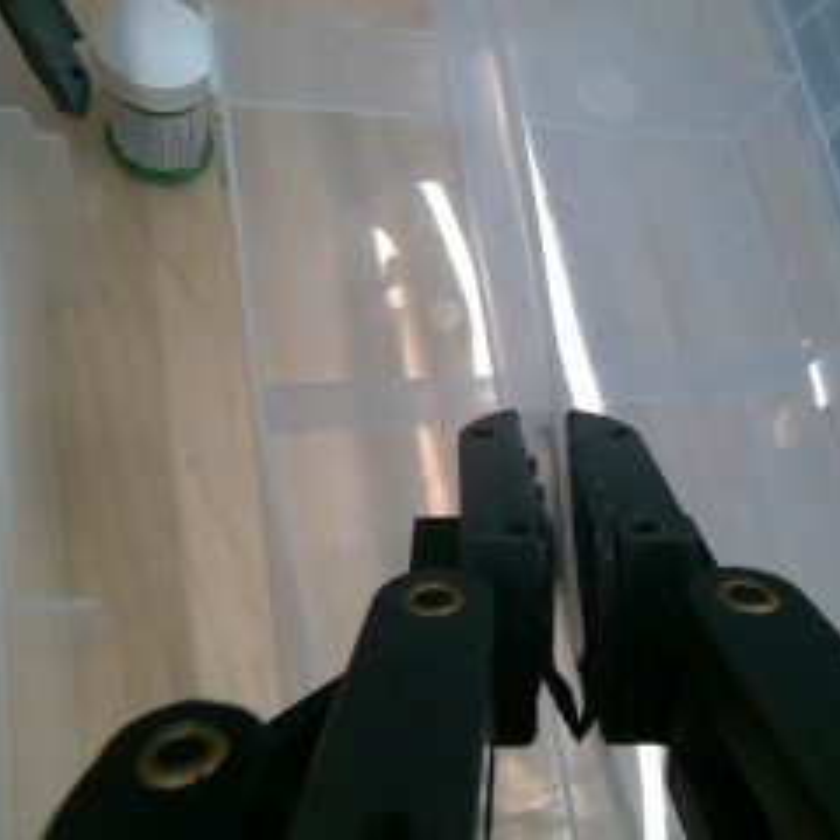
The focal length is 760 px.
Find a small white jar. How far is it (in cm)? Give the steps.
Position in the image: (152, 47)
Endpoints: (110, 91), (208, 91)
Size in pixels = 208 - 110 = 98 px
Actual size: about 3.4 cm
Depth = focal length * actual size / size in pixels = 760 * 3.4 / 98 = 26.4 cm
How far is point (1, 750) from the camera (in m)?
0.148
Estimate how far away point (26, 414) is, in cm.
26.0
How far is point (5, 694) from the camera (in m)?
0.153
